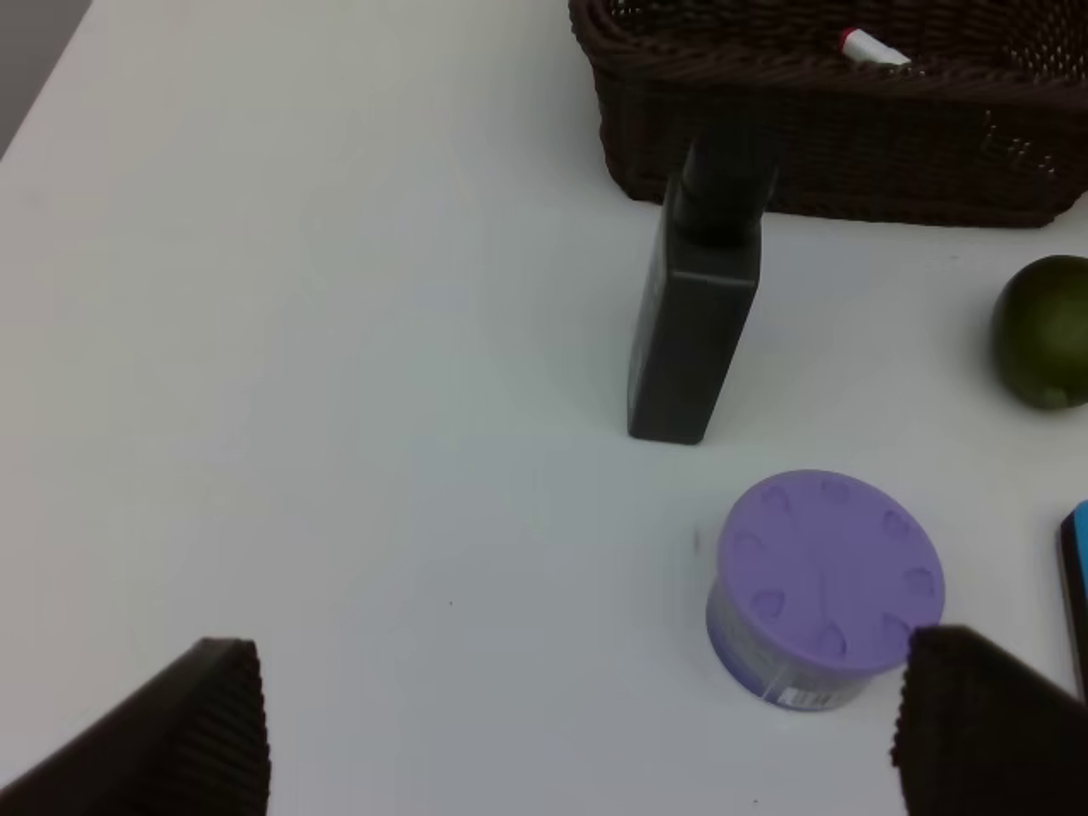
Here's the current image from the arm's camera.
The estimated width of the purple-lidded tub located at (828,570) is 3.3 inches.
